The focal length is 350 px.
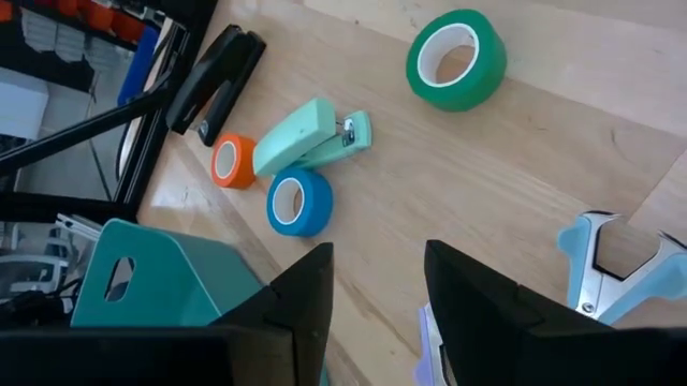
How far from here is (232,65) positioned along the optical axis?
40.6 cm

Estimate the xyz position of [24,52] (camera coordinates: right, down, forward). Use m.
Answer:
(-2.984, -1.337, 3.208)

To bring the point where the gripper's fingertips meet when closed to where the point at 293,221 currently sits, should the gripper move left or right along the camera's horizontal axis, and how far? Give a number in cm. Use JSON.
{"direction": "left", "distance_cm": 5.6}

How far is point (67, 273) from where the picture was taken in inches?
110.21

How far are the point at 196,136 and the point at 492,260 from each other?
1.423ft

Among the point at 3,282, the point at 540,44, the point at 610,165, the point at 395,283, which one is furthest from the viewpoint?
the point at 3,282

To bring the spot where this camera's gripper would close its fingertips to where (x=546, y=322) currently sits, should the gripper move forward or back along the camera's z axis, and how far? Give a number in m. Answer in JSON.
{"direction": "back", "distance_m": 0.050}

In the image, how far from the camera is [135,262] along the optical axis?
1.217ft

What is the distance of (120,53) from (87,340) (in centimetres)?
308.3

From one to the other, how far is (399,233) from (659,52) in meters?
0.178

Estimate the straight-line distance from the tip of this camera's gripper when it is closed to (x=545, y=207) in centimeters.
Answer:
14.0

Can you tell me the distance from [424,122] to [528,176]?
84 mm

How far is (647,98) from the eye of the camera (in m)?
0.177

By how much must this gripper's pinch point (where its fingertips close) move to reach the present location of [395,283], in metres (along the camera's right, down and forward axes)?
(0.026, 0.046, 0.149)

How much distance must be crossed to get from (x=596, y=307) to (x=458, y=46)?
18.4 cm

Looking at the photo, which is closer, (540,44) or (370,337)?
(540,44)

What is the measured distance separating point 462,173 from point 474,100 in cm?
4.8

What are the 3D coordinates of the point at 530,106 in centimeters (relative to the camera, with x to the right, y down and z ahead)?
(11.4, -5.5, 21.3)

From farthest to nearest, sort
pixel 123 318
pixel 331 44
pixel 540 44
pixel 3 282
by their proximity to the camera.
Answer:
pixel 3 282 → pixel 123 318 → pixel 331 44 → pixel 540 44

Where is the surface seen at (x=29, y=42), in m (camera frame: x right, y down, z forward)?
(-1.947, -0.947, 2.128)

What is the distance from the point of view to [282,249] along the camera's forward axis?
34.4 cm

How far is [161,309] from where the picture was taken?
1.349ft

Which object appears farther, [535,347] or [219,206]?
[219,206]

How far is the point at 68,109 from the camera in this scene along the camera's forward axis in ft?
13.607

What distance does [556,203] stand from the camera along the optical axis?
0.197 meters

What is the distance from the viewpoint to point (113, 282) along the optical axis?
38.5 cm

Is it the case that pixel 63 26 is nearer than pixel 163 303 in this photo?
No
